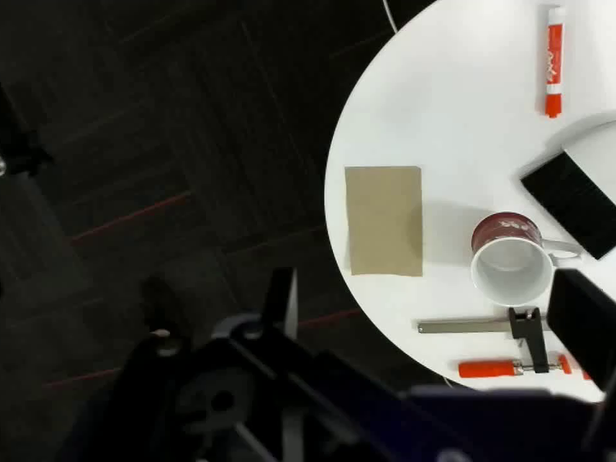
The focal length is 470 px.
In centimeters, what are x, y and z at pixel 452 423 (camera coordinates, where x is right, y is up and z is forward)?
(2.6, -3.4, 8.2)

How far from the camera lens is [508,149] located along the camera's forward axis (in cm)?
58.6

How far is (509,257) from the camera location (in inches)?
23.92

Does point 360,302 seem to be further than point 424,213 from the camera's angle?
Yes

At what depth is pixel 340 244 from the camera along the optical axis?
0.71m

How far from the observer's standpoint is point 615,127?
52.5 centimetres

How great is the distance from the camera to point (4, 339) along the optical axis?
234.6cm

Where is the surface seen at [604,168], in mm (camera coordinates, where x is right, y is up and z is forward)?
(351, 74, 539)

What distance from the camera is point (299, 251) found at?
1.58m

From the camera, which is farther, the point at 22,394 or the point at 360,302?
the point at 22,394

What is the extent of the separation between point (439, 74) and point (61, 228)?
1.76 metres

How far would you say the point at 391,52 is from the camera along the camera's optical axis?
0.58m

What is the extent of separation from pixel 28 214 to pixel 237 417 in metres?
2.13

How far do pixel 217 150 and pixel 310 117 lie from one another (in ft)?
1.11

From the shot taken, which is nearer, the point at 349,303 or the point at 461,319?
the point at 461,319

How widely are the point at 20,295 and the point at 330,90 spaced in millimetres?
1721

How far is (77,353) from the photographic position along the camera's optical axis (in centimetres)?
222.1

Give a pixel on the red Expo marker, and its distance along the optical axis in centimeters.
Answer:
(554, 62), 52.8 centimeters
